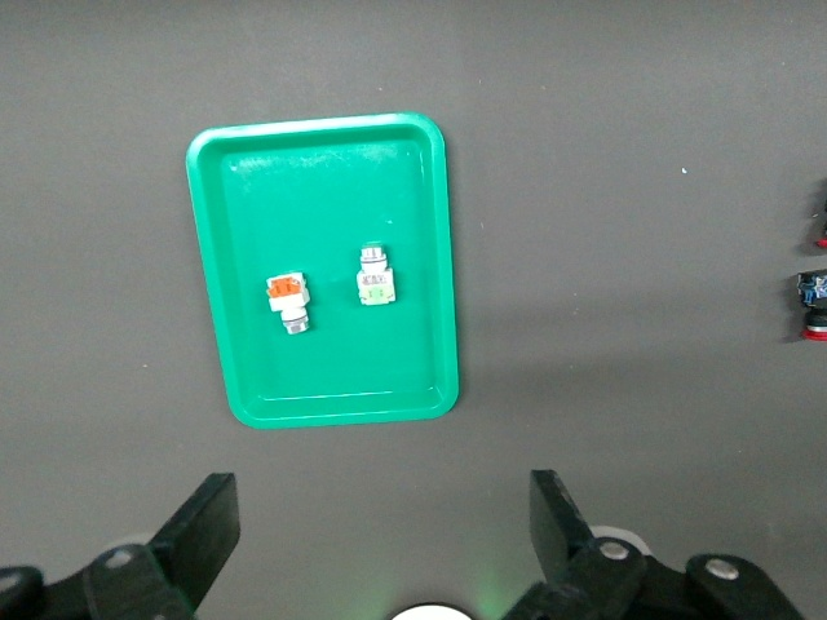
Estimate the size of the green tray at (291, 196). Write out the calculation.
Real size ≈ 32.9 cm
Edges: (312, 121), (337, 423)
Size in the image = √((337 - 312)² + (423 - 121)²) = 303 px
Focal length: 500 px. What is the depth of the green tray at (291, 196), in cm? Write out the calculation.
Distance from the camera = focal length · real size / size in the image = 500 · 32.9 / 303 = 54.3 cm
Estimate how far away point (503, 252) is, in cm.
55.4
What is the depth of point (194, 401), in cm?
60.1
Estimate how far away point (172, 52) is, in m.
0.504
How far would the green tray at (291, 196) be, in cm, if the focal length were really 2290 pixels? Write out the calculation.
Distance from the camera = focal length · real size / size in the image = 2290 · 32.9 / 303 = 248.7 cm
